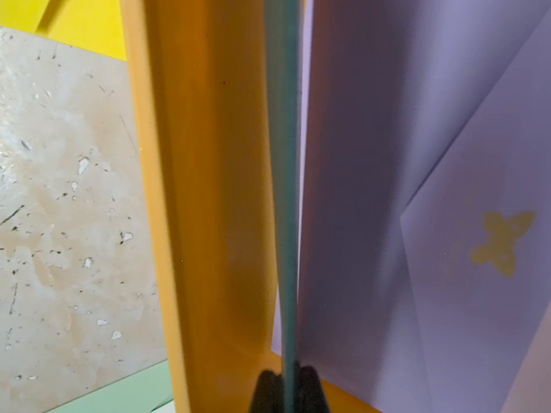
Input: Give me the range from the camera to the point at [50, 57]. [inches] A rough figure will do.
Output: 6 in.
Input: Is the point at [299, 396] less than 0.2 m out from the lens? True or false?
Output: True.
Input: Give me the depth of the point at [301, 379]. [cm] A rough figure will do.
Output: 9 cm.
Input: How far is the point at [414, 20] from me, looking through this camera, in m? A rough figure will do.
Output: 0.12 m.
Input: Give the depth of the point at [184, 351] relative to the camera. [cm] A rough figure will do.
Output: 14 cm.
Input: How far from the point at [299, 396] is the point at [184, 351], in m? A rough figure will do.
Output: 0.07 m.
